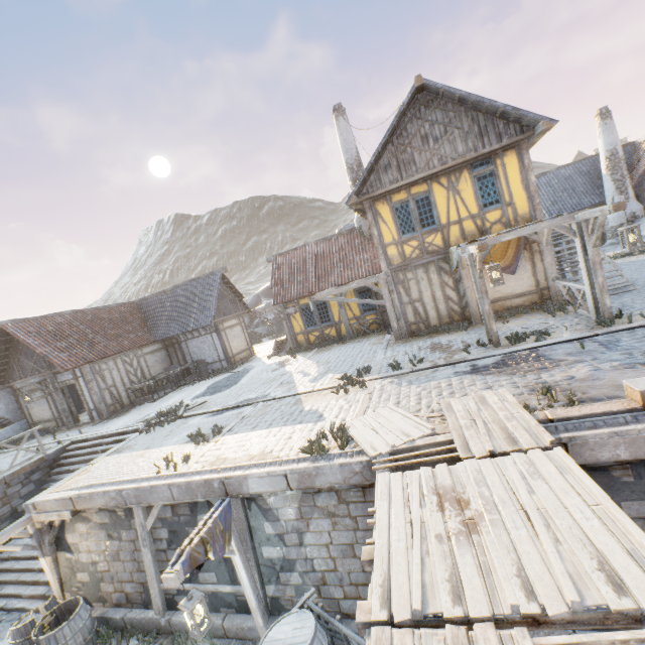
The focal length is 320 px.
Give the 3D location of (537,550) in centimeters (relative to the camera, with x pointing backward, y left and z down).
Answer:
(-297, -198, 210)

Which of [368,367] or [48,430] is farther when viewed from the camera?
[48,430]

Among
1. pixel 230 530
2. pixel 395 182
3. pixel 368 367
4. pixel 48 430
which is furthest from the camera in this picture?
pixel 48 430

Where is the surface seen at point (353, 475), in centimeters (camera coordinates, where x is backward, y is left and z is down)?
(-569, -54, 269)

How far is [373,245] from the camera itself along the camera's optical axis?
1725 cm

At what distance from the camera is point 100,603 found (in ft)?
26.7

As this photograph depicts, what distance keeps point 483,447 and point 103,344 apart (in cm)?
1897

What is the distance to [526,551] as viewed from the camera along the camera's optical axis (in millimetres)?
2992

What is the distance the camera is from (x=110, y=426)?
14266mm

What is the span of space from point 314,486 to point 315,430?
64.0 inches

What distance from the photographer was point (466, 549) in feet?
10.4

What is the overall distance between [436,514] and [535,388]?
159 inches

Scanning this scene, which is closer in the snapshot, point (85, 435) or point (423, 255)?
point (423, 255)

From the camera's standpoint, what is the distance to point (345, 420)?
7.55m

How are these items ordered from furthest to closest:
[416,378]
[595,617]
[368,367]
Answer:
[368,367] > [416,378] > [595,617]

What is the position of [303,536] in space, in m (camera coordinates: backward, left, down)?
(-6.28, 0.36, 4.17)

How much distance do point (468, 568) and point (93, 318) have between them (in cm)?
2186

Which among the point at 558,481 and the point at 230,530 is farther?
the point at 230,530

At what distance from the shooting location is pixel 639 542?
9.05 ft

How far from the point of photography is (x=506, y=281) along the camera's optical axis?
480 inches

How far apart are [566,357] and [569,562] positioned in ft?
19.0

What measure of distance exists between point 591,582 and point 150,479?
26.5 ft

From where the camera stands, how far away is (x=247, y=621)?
6.59 m
